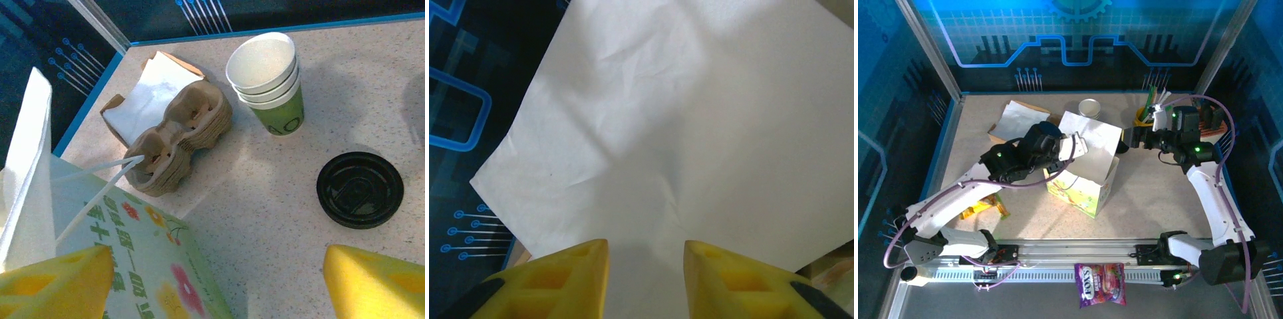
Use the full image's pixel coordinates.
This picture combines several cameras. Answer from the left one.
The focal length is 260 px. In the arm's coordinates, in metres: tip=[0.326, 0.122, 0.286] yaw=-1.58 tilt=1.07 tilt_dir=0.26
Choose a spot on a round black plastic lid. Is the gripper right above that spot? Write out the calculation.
Round black plastic lid: pixel (360, 189)
Going straight down, the gripper lands at: (318, 299)
Error right in the image ≈ 0.075 m
Error up in the image ≈ 0.115 m
Image right, in the arm's axes = (cos(yaw), sin(yaw)) = (cos(-1.58), sin(-1.58)) = (-0.009, -1.000)
Image up, in the arm's axes = (-sin(yaw), cos(yaw)) = (1.000, -0.009)
Move = error right × image right + error up × image up = 0.075 × (-0.009, -1.000) + 0.115 × (1.000, -0.009) = (0.114, -0.076) m
Target = tip + move = (0.326, 0.122) + (0.114, -0.076) = (0.440, 0.046) m
Distance to move = √(0.114² + (-0.076)²) = 0.137 m
Lined up (within 0.02 m)? 0.137 ≥ 0.02, so no
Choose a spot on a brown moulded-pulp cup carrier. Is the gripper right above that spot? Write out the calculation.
Brown moulded-pulp cup carrier: pixel (180, 136)
Going straight down, the gripper lands at: (318, 299)
Error right in the image ≈ -0.158 m
Error up in the image ≈ 0.239 m
Image right, in the arm's axes = (cos(yaw), sin(yaw)) = (cos(-1.58), sin(-1.58)) = (-0.009, -1.000)
Image up, in the arm's axes = (-sin(yaw), cos(yaw)) = (1.000, -0.009)
Move = error right × image right + error up × image up = -0.158 × (-0.009, -1.000) + 0.239 × (1.000, -0.009) = (0.240, 0.156) m
Target = tip + move = (0.326, 0.122) + (0.240, 0.156) = (0.566, 0.278) m
Distance to move = √(0.240² + 0.156²) = 0.286 m
Lined up (within 0.02 m)? 0.286 ≥ 0.02, so no
